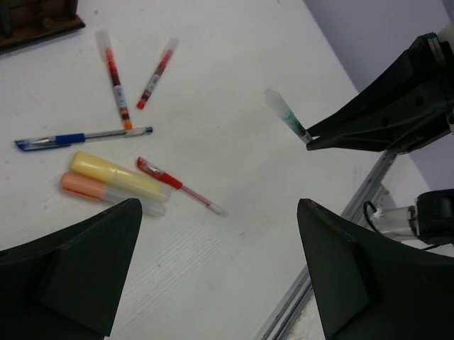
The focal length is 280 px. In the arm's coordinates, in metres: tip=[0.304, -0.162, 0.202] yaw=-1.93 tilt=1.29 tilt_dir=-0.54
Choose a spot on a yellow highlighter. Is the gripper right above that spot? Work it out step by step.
Yellow highlighter: pixel (87, 164)
Going straight down, the gripper lands at: (128, 241)
Offset right in the picture ≈ -0.057 m
Offset up in the picture ≈ 0.078 m
Picture right, in the arm's axes = (cos(yaw), sin(yaw)) = (cos(-1.93), sin(-1.93)) = (-0.352, -0.936)
Picture up, in the arm's axes = (-sin(yaw), cos(yaw)) = (0.936, -0.352)
Move = offset right × picture right + offset up × picture up = -0.057 × (-0.352, -0.936) + 0.078 × (0.936, -0.352) = (0.093, 0.026) m
New position = tip + move = (0.304, -0.162) + (0.093, 0.026) = (0.397, -0.136) m
Distance to move = √(0.093² + 0.026²) = 0.097 m
Lined up (within 0.02 m)? 0.097 ≥ 0.02, so no
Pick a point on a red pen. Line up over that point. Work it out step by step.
Red pen: pixel (150, 169)
Going straight down, the gripper lands at: (128, 241)
Offset right in the picture ≈ 0.016 m
Offset up in the picture ≈ 0.090 m
Picture right, in the arm's axes = (cos(yaw), sin(yaw)) = (cos(-1.93), sin(-1.93)) = (-0.352, -0.936)
Picture up, in the arm's axes = (-sin(yaw), cos(yaw)) = (0.936, -0.352)
Move = offset right × picture right + offset up × picture up = 0.016 × (-0.352, -0.936) + 0.090 × (0.936, -0.352) = (0.079, -0.047) m
New position = tip + move = (0.304, -0.162) + (0.079, -0.047) = (0.383, -0.209) m
Distance to move = √(0.079² + (-0.047)²) = 0.092 m
Already lined up (within 0.02 m)? 0.092 ≥ 0.02, so no
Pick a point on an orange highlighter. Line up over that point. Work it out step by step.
Orange highlighter: pixel (78, 184)
Going straight down, the gripper lands at: (128, 241)
Offset right in the picture ≈ -0.062 m
Offset up in the picture ≈ 0.054 m
Picture right, in the arm's axes = (cos(yaw), sin(yaw)) = (cos(-1.93), sin(-1.93)) = (-0.352, -0.936)
Picture up, in the arm's axes = (-sin(yaw), cos(yaw)) = (0.936, -0.352)
Move = offset right × picture right + offset up × picture up = -0.062 × (-0.352, -0.936) + 0.054 × (0.936, -0.352) = (0.072, 0.039) m
New position = tip + move = (0.304, -0.162) + (0.072, 0.039) = (0.376, -0.123) m
Distance to move = √(0.072² + 0.039²) = 0.082 m
Already lined up (within 0.02 m)? 0.082 ≥ 0.02, so no
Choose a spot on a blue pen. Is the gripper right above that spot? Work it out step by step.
Blue pen: pixel (32, 144)
Going straight down, the gripper lands at: (128, 241)
Offset right in the picture ≈ -0.112 m
Offset up in the picture ≈ 0.093 m
Picture right, in the arm's axes = (cos(yaw), sin(yaw)) = (cos(-1.93), sin(-1.93)) = (-0.352, -0.936)
Picture up, in the arm's axes = (-sin(yaw), cos(yaw)) = (0.936, -0.352)
Move = offset right × picture right + offset up × picture up = -0.112 × (-0.352, -0.936) + 0.093 × (0.936, -0.352) = (0.126, 0.072) m
New position = tip + move = (0.304, -0.162) + (0.126, 0.072) = (0.430, -0.090) m
Distance to move = √(0.126² + 0.072²) = 0.145 m
Lined up (within 0.02 m)? 0.145 ≥ 0.02, so no
